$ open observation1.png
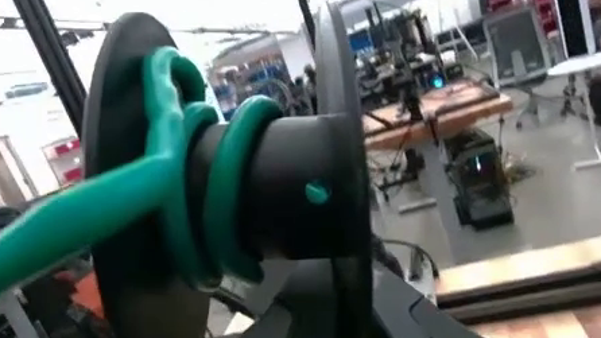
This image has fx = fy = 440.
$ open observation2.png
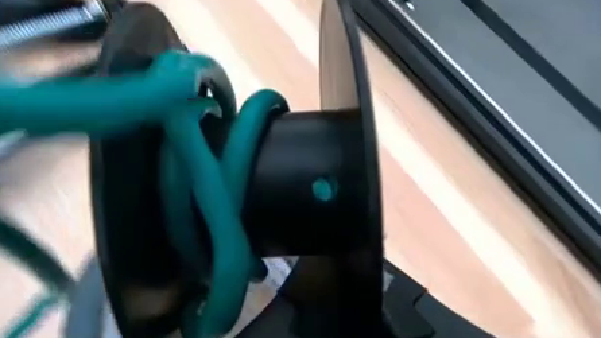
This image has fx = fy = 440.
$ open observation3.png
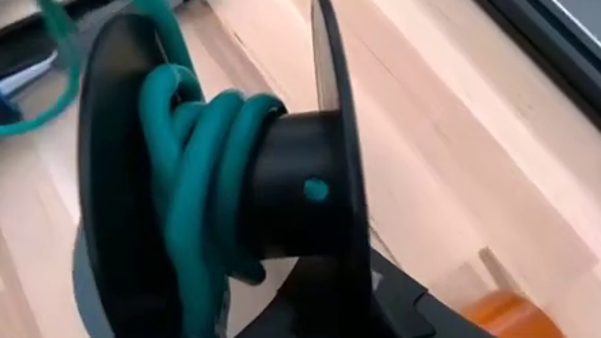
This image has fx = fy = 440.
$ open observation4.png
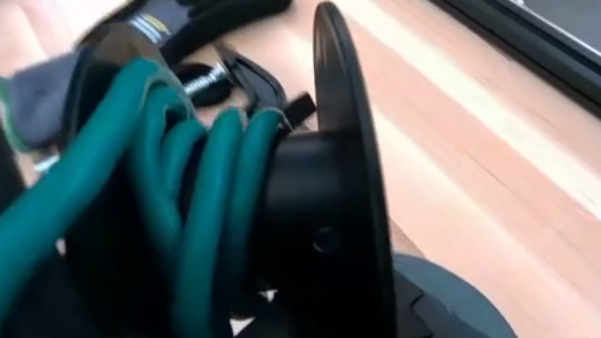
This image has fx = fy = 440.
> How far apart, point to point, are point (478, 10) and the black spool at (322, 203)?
0.28 metres
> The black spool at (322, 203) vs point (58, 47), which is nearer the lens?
the black spool at (322, 203)
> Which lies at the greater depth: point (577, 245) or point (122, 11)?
point (122, 11)
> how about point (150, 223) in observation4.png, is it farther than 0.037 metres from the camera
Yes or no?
yes
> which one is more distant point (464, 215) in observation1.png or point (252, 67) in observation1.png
point (252, 67) in observation1.png
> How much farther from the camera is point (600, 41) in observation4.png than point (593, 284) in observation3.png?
1.04 metres
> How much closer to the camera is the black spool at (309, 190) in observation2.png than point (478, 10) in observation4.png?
0.23 metres
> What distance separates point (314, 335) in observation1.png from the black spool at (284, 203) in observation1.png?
0.04 metres
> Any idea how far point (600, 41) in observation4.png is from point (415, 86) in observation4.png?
1.27 metres
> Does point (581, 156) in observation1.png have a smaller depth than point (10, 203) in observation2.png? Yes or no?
no
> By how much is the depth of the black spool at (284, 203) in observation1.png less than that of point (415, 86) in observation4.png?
0.21 metres
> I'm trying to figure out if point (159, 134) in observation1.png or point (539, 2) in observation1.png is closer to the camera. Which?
point (159, 134) in observation1.png
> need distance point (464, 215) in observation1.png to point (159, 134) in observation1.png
3.01 metres
